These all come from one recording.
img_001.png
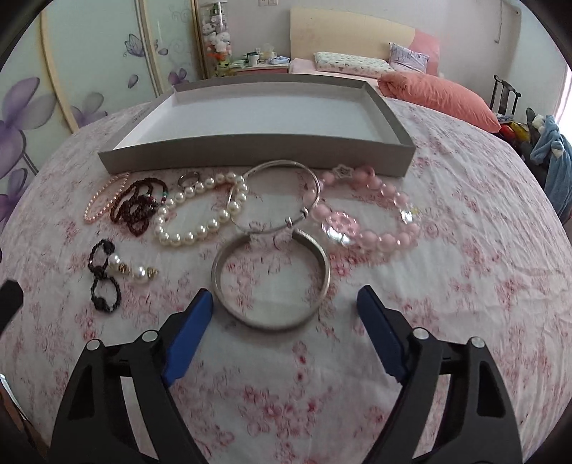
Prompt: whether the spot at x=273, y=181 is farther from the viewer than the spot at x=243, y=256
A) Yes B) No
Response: A)

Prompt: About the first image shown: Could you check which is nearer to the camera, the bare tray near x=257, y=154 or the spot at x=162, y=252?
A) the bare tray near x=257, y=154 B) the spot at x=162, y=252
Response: B)

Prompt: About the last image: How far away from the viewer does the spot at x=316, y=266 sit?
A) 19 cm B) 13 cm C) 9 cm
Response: B)

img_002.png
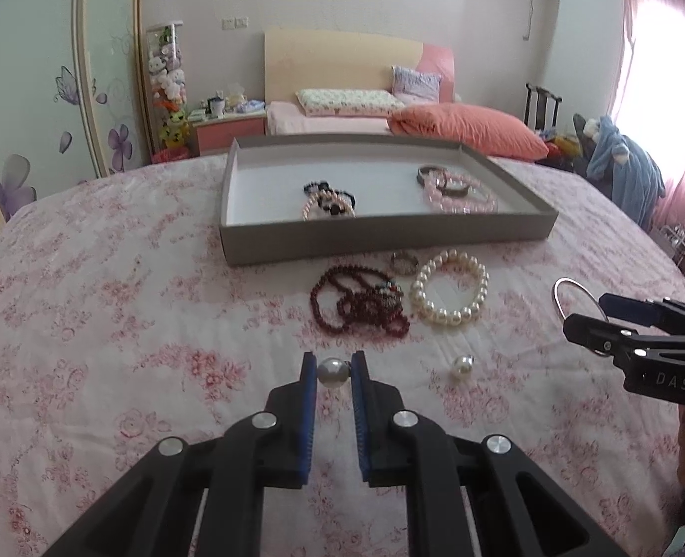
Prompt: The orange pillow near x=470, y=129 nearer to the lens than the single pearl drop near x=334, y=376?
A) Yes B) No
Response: B)

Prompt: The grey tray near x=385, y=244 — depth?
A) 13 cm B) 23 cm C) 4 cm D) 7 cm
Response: B)

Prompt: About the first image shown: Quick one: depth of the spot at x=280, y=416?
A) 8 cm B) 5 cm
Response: A)

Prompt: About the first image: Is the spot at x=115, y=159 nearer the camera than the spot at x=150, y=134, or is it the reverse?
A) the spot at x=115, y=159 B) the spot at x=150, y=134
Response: A)

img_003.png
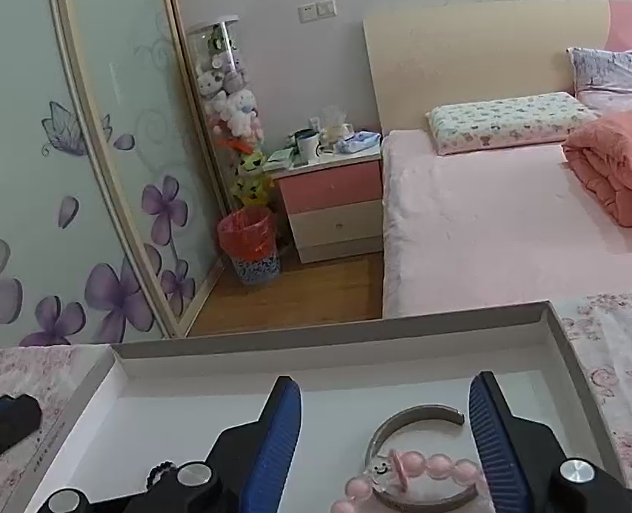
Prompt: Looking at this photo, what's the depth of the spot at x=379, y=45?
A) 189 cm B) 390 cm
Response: A)

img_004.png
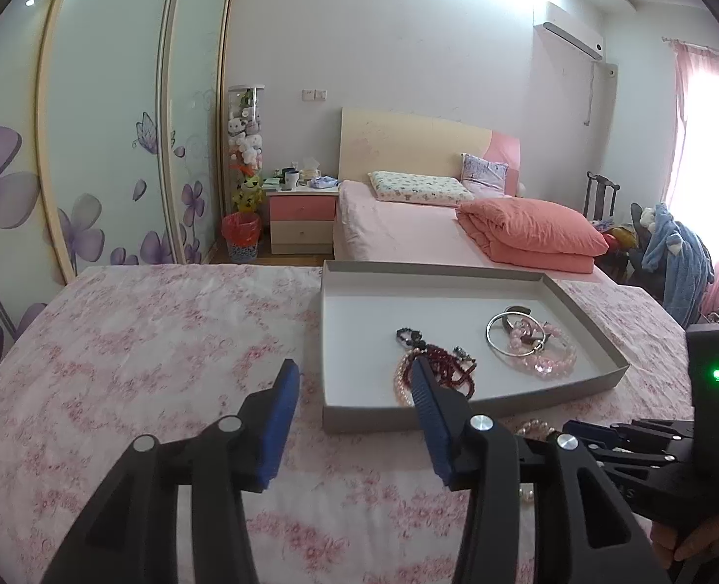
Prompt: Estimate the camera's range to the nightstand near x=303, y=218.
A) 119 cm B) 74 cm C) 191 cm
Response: C)

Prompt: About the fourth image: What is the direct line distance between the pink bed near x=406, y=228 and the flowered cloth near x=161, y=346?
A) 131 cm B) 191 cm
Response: A)

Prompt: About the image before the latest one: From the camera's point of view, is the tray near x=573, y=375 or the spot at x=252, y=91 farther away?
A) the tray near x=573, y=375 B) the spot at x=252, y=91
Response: B)

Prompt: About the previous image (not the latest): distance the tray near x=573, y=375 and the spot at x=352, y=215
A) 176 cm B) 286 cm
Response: A)

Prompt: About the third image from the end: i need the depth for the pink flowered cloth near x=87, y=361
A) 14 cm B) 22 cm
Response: A)

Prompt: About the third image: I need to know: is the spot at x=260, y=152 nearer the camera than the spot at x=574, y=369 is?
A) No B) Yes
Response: A)

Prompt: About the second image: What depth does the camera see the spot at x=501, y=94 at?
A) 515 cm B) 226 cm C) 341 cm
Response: B)

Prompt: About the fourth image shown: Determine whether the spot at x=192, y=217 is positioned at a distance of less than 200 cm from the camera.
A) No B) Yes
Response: B)

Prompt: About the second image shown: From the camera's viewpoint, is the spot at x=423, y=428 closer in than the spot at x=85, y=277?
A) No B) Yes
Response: B)

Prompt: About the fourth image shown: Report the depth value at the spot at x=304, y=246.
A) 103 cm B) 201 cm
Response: B)

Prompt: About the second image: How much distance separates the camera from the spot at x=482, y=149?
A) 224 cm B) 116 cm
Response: B)

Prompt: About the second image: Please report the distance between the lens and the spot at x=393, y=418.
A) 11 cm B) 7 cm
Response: B)

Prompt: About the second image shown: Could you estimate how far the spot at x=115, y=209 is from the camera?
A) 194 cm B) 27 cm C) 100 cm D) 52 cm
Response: B)

